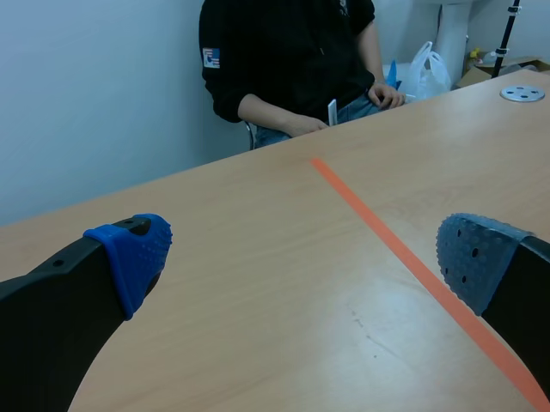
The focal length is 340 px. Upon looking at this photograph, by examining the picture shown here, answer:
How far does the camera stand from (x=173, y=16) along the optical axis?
2.767ft

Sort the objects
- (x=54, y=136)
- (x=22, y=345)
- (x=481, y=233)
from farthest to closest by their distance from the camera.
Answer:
(x=54, y=136) > (x=481, y=233) > (x=22, y=345)

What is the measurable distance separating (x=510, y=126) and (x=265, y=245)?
0.49 metres

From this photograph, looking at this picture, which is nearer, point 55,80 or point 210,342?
point 210,342

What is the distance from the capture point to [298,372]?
31.5 cm

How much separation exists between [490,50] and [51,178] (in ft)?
8.44

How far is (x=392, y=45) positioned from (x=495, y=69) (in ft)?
3.48

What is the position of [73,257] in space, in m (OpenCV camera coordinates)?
(-0.046, 0.010, 0.076)

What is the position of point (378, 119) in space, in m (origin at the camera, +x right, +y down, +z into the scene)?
(0.201, -0.186, 0.673)

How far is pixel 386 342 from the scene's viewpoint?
32.6 centimetres

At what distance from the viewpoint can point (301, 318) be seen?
358 millimetres

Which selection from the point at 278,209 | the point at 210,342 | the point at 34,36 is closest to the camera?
the point at 210,342

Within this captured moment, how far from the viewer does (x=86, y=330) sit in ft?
0.25

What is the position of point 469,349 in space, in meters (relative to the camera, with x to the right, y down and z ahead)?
(0.178, 0.128, 0.310)

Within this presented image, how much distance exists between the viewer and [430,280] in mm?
372

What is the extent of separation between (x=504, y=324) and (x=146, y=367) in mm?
342

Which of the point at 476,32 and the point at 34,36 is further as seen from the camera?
the point at 476,32

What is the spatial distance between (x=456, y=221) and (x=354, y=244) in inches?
13.16

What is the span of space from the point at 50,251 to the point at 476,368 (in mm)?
551

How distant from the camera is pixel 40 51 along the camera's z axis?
714mm

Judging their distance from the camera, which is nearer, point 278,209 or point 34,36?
point 278,209

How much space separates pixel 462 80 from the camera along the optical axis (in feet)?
6.78

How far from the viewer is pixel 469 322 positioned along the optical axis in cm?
32.9
